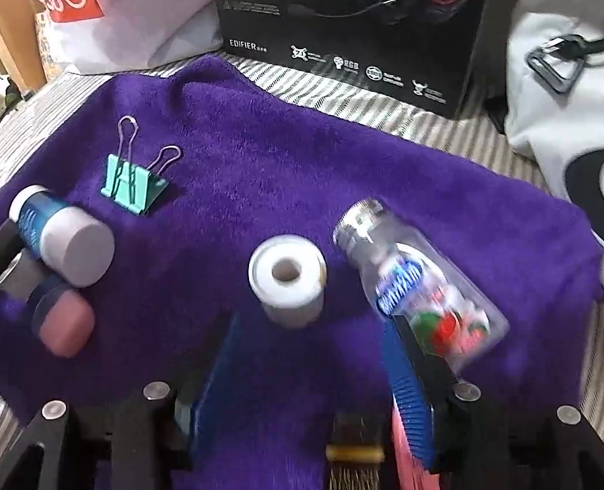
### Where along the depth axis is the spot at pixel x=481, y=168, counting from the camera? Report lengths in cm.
15.5cm

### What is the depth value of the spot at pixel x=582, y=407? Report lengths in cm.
12.4cm

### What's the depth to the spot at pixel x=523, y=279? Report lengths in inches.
5.8in

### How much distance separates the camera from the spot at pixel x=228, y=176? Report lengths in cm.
20.4cm

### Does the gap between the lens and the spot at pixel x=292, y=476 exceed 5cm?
yes

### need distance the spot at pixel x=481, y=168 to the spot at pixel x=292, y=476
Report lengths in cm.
16.3cm

